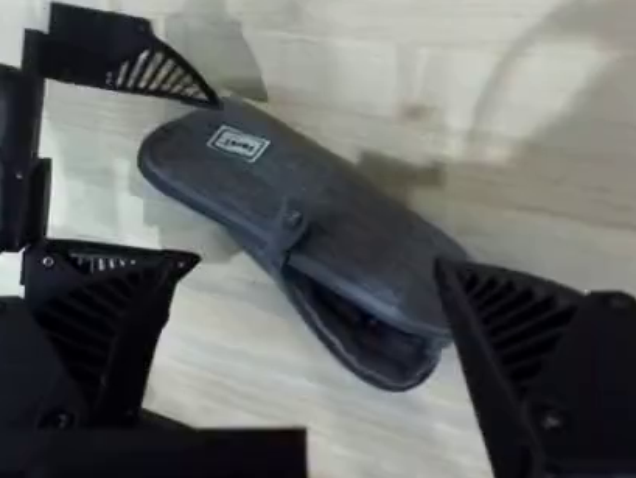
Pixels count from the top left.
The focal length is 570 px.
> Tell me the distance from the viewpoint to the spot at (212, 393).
Looks like 48.1 cm.
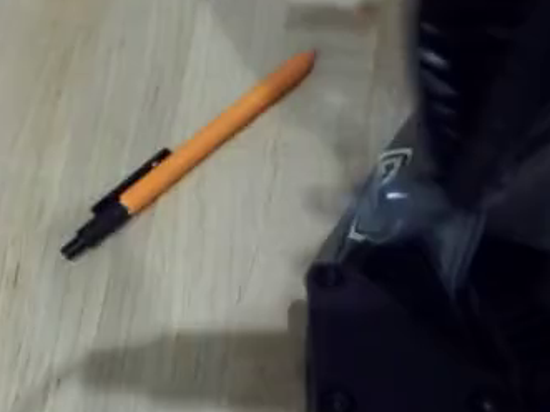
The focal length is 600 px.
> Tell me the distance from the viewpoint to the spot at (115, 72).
Looks like 29.8 cm.
